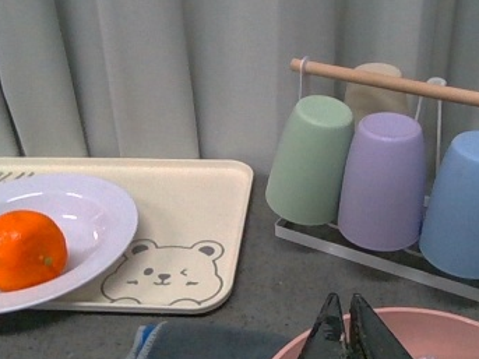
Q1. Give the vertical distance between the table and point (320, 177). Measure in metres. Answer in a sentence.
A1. Its height is 0.107 m.

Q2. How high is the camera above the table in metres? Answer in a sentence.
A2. It's 0.360 m up.

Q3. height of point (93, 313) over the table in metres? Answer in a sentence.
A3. Its height is 0.000 m.

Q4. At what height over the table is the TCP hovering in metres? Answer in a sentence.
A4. I'd estimate 0.289 m.

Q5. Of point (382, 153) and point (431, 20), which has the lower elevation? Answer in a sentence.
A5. It's point (382, 153).

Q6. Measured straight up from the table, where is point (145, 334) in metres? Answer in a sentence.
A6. Its height is 0.023 m.

